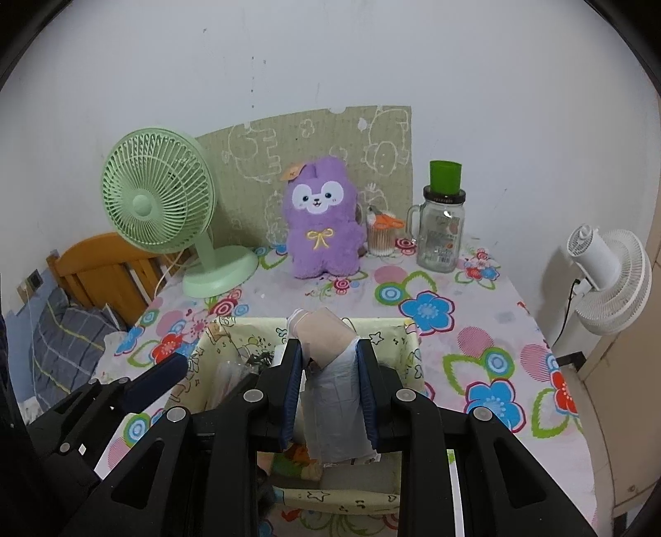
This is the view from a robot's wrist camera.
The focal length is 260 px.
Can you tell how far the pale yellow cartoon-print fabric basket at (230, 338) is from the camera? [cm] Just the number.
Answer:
24.5
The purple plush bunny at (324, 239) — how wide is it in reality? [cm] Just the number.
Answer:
12.0
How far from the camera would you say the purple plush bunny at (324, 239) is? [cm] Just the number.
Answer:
41.3
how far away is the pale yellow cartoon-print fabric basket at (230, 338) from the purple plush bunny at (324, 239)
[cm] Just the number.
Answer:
23.2
